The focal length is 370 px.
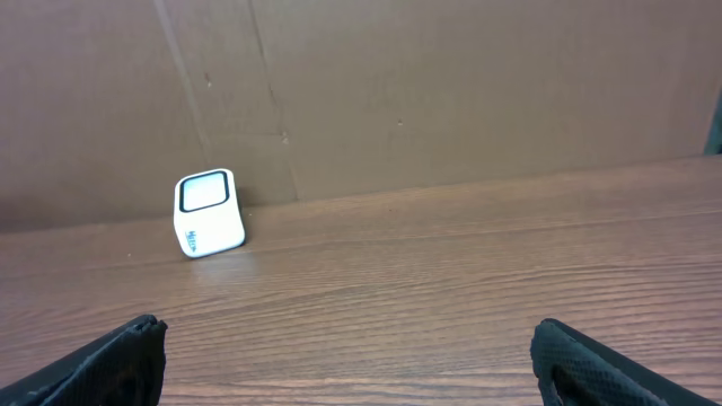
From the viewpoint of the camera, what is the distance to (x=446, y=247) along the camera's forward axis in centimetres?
45.6

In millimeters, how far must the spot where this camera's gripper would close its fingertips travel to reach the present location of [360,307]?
298

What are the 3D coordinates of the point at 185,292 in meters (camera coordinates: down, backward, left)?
(0.114, -0.456, 0.215)

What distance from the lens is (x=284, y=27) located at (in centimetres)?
54.2

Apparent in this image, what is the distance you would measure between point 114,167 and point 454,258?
24.58 inches

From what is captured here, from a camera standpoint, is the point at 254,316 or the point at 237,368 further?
the point at 254,316

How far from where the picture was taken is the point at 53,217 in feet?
2.398

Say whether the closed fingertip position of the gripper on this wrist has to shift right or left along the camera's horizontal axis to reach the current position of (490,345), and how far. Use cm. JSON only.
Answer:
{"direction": "right", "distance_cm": 11.4}

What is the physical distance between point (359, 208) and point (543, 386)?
0.512 m

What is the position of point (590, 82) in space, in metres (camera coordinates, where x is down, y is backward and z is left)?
(-0.178, -0.544, -0.349)

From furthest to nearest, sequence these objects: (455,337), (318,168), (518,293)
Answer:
(318,168) > (518,293) > (455,337)

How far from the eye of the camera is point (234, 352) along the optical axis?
1.152ft

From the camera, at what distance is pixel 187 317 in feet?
1.340

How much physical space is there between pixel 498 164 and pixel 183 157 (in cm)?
54.7

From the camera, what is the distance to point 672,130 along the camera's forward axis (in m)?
0.566

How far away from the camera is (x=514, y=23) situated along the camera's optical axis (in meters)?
0.517

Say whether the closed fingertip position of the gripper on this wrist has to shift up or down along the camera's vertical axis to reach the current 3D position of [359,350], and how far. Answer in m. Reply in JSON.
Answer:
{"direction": "down", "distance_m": 0.100}

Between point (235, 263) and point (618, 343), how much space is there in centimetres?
43.3

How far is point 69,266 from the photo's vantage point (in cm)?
56.5

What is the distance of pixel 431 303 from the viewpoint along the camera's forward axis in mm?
370

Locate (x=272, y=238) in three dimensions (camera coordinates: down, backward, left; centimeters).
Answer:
(5.5, -54.8, 12.8)

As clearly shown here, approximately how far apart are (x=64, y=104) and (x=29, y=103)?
2.54 inches

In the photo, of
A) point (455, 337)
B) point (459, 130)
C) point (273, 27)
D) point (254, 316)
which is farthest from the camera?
point (459, 130)

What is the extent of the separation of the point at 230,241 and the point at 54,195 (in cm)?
45.1

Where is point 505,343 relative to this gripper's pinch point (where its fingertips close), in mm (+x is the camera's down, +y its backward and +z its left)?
(87, -217, -127)

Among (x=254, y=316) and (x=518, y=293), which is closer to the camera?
(x=518, y=293)

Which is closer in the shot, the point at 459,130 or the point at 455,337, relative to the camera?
the point at 455,337
